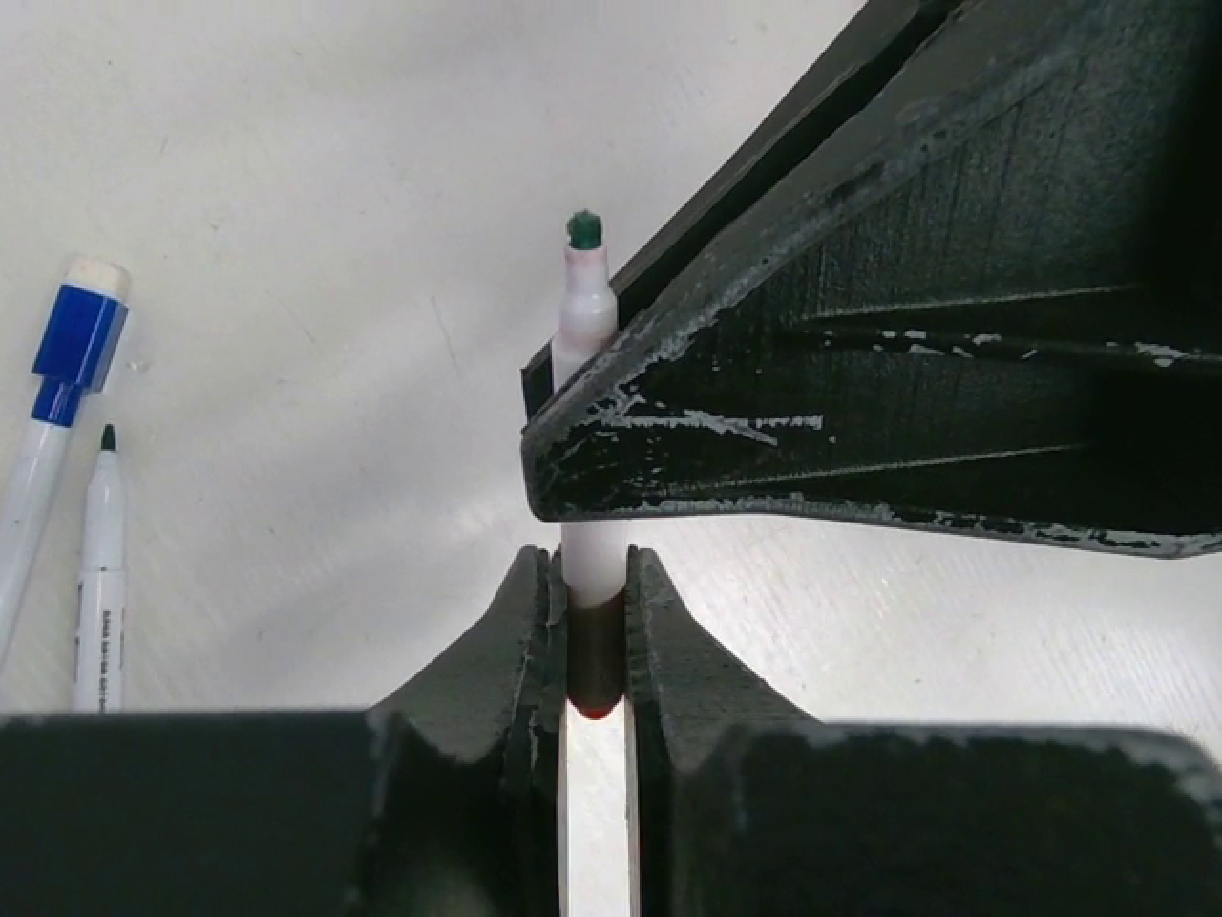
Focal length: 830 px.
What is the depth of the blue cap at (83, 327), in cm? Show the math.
True size ≈ 4.1 cm
Edge pixels: (52, 422), (105, 264)
Apparent size = √((105 - 52)² + (422 - 264)²) = 167 px
Depth = focal length · true size / apparent size = 830 · 4.1 / 167 = 20.4 cm
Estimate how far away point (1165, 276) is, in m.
0.086
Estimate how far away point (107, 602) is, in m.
0.204
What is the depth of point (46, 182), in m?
0.205
